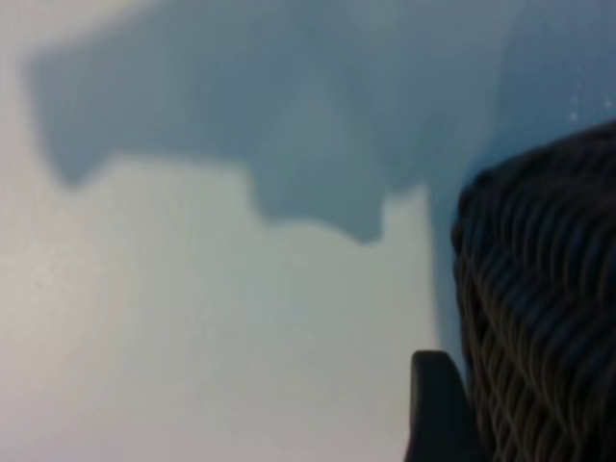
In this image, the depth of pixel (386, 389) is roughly 165 millimetres.
